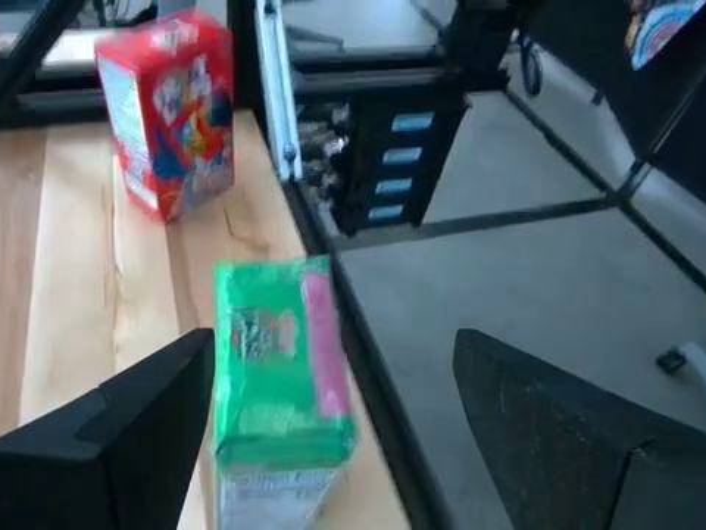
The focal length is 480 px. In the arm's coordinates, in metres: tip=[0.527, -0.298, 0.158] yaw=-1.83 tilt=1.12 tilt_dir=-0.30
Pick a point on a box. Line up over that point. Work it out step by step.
Box: pixel (165, 61)
Going straight down, the gripper lands at: (324, 422)
Gap right in the image ≈ -0.085 m
Gap up in the image ≈ 0.215 m
Image right, in the arm's axes = (cos(yaw), sin(yaw)) = (cos(-1.83), sin(-1.83)) = (-0.256, -0.967)
Image up, in the arm's axes = (-sin(yaw), cos(yaw)) = (0.967, -0.256)
Move = gap right * image right + gap up * image up = -0.085 * (-0.256, -0.967) + 0.215 * (0.967, -0.256) = (0.230, 0.027) m
New position = tip + move = (0.527, -0.298) + (0.230, 0.027) = (0.757, -0.271) m
Distance to move = sqrt(0.230^2 + 0.027^2) = 0.232 m
Lined up already (within 0.02 m)? 0.232 >= 0.02, so no
